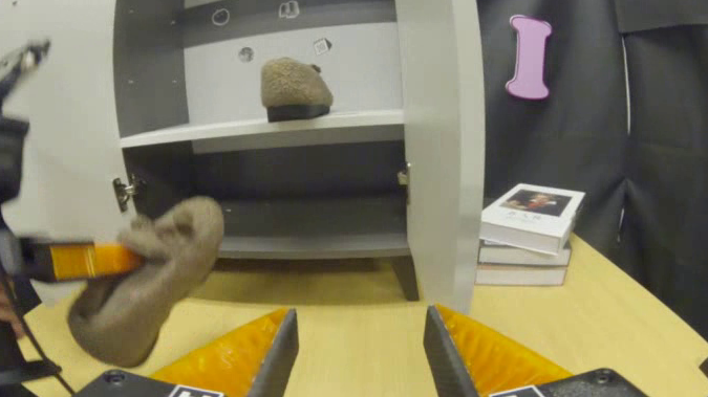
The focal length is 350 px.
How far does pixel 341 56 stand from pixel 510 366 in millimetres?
698

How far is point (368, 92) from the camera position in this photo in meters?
0.677

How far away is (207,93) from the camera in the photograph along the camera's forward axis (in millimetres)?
699

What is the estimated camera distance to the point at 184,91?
68.2cm

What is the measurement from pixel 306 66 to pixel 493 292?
509 millimetres

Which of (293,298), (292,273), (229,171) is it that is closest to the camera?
(293,298)

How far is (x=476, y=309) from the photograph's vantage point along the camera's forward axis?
502 mm

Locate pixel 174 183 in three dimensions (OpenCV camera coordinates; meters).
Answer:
(-0.387, -0.031, 0.653)

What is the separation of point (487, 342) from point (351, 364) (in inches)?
14.04

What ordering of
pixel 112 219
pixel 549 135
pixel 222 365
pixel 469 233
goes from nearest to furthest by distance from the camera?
pixel 222 365 < pixel 469 233 < pixel 112 219 < pixel 549 135

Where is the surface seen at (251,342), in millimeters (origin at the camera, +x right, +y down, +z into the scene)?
(-40, 63, 115)

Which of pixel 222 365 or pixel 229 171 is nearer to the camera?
pixel 222 365

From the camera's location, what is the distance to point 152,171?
0.567m

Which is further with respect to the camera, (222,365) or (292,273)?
(292,273)

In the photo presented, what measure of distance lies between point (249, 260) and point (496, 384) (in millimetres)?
682

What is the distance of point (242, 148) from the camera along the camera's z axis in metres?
0.742

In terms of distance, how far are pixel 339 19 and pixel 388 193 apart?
0.439 metres

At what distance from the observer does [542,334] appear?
407mm

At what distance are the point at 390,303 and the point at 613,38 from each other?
110.0cm

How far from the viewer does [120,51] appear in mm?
430

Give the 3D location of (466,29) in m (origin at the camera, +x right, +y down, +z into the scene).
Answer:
(0.063, -0.106, 0.158)

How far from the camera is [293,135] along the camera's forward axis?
0.724 meters

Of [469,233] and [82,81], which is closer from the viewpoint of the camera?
[469,233]
